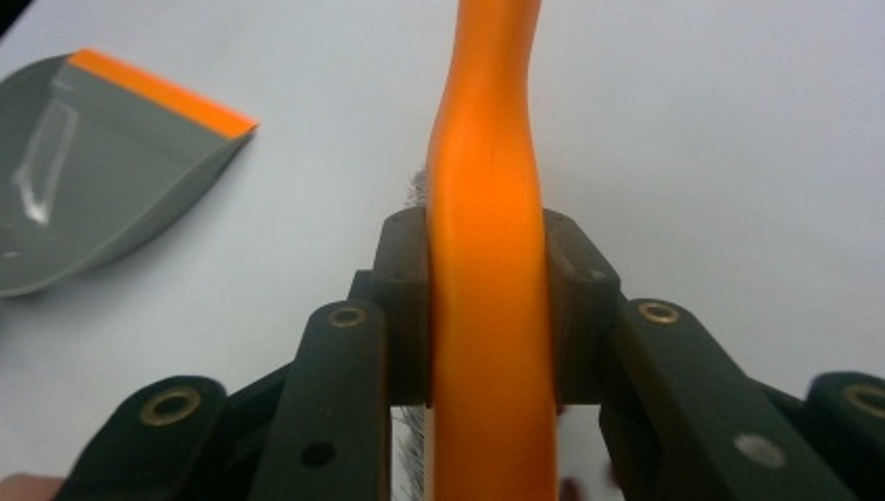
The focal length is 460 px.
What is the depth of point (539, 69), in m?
0.222
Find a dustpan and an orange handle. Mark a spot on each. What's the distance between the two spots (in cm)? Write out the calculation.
Dustpan: at (117, 145), depth ≈ 27.2 cm
Orange handle: at (489, 456), depth ≈ 7.4 cm
Offset across the image ≈ 22.6 cm
Depth offset = 27.2 - 7.4 = 19.8 cm
Distance = sqrt(offset across the image^2 + depth offset^2) = sqrt(22.6^2 + 19.8^2) = 30.0 cm
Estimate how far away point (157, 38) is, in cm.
30.3
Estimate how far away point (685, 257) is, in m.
0.179
